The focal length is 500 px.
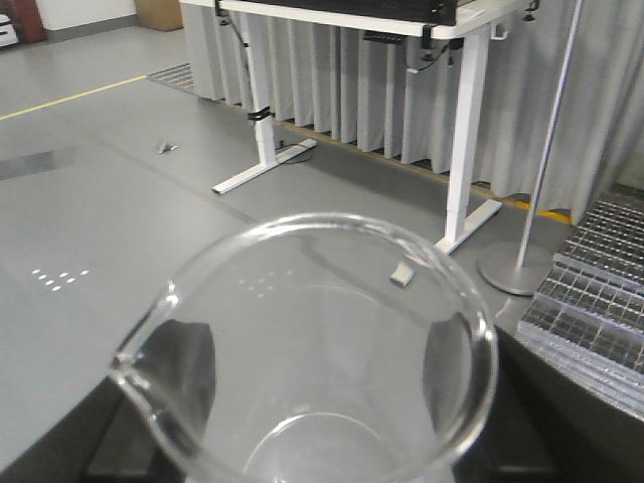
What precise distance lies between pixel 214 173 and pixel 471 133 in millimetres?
1334

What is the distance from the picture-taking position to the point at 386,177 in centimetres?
237.8

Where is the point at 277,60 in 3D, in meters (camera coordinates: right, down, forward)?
(-0.249, -0.918, 2.770)

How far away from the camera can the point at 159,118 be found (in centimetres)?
315.8

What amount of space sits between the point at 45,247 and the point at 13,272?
166 millimetres

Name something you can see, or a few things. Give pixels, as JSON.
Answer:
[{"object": "beaker", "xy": [311, 347]}]

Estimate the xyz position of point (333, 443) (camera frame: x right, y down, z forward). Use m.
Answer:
(0.003, 0.059, 0.136)

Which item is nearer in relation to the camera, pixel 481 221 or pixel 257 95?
pixel 481 221

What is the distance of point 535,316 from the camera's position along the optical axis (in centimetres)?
140.0

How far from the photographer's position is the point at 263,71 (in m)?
2.259

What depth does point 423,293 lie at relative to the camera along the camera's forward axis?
121 millimetres

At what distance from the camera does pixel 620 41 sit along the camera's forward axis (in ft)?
5.284

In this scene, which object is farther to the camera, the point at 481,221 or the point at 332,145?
the point at 332,145

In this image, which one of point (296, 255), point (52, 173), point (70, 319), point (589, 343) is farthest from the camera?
point (52, 173)

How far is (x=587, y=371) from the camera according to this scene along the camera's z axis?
4.288 ft

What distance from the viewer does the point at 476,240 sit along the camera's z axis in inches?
75.82

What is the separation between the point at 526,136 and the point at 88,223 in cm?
187.2

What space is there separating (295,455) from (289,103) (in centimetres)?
285.2
